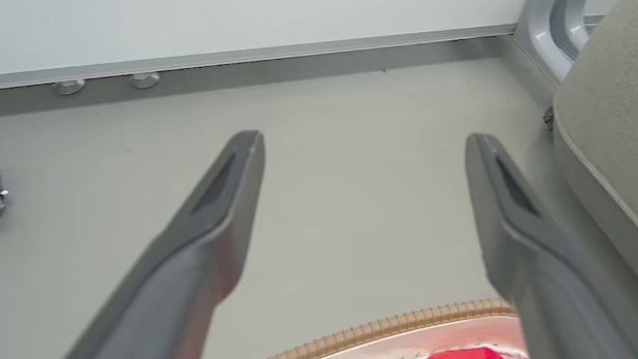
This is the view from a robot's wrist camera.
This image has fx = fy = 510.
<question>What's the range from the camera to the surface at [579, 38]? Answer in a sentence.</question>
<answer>In camera coordinates, the surface at [579, 38] has a depth of 761 mm.</answer>
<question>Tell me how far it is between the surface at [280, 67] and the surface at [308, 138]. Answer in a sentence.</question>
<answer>The estimated distance from the surface at [308, 138] to the surface at [280, 67] is 164 mm.</answer>
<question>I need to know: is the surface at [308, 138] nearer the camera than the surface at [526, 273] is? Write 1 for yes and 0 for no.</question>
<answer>0</answer>
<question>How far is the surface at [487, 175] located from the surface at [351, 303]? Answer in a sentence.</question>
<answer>The distance of the surface at [487, 175] from the surface at [351, 303] is about 470 mm.</answer>
